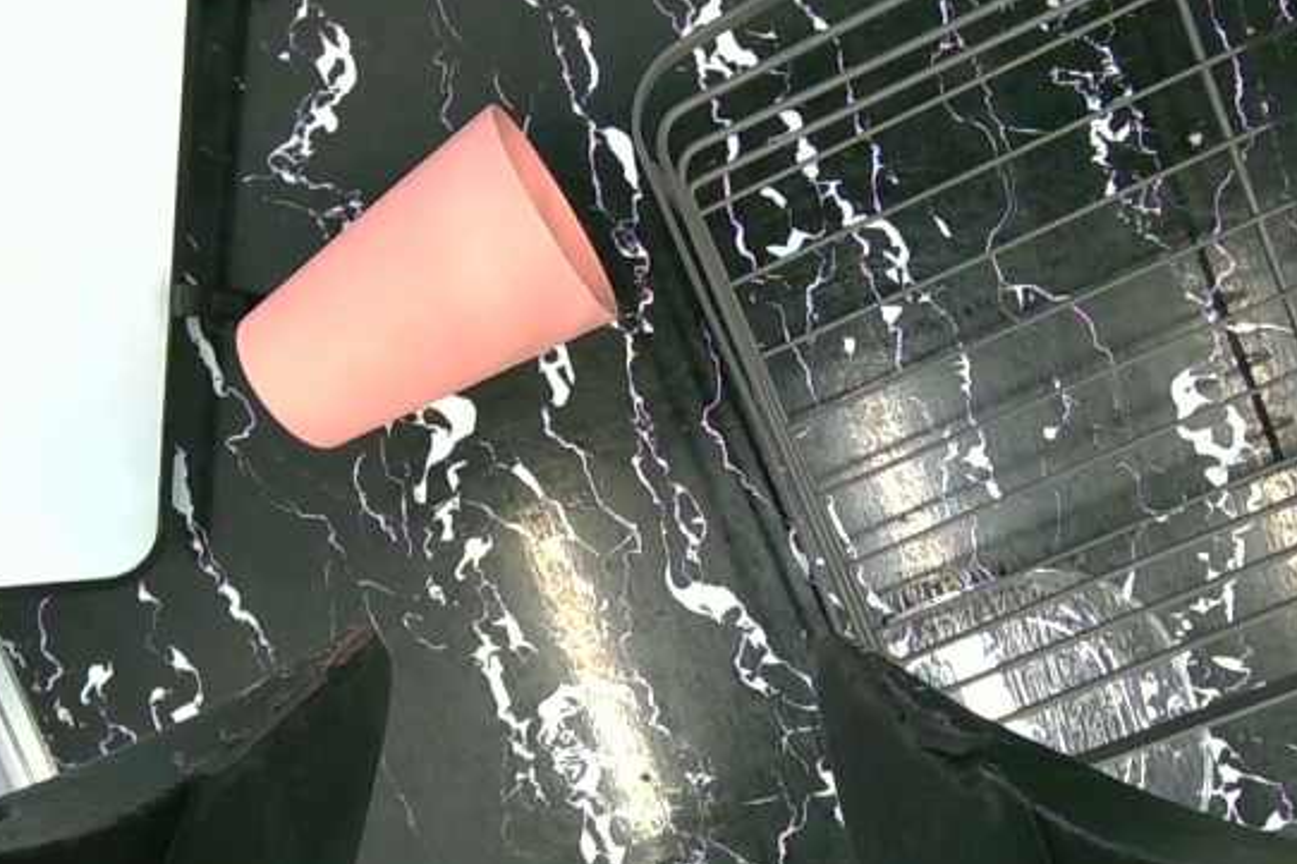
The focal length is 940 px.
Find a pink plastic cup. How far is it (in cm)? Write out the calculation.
Position in the image: (424, 278)
Edge pixels: (368, 209), (459, 391)
Size in pixels = √((459 − 368)² + (391 − 209)²) = 203 px
Actual size ≈ 7.2 cm
Depth = focal length × actual size ÷ size in pixels = 940 × 7.2 ÷ 203 = 33.3 cm
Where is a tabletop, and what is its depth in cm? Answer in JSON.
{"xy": [570, 731], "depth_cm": 41.8}
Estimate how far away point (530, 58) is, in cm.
38.1
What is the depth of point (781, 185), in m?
0.38
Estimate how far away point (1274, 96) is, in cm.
36.2
